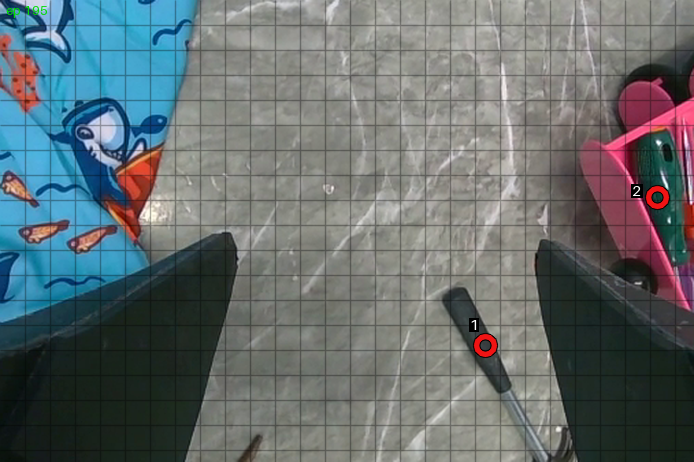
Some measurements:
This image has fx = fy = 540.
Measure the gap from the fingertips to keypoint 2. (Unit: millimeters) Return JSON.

{"answer_mm": 235}

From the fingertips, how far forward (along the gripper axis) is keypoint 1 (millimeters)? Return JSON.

{"answer_mm": 71}

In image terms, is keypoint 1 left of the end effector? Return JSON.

{"answer": false}

